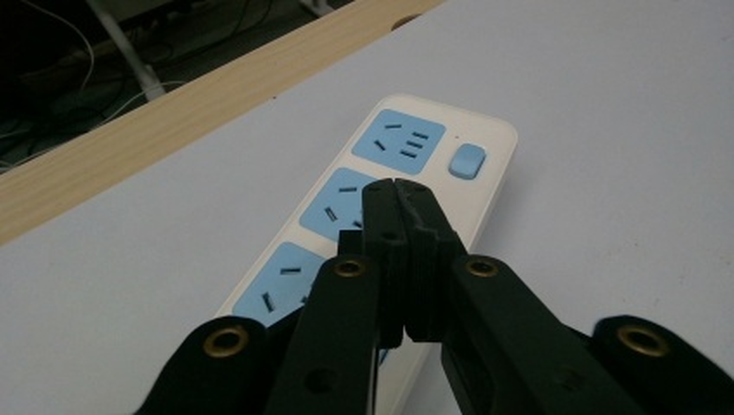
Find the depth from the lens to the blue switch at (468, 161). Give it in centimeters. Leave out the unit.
16.2
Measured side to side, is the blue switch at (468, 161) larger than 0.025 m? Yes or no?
No.
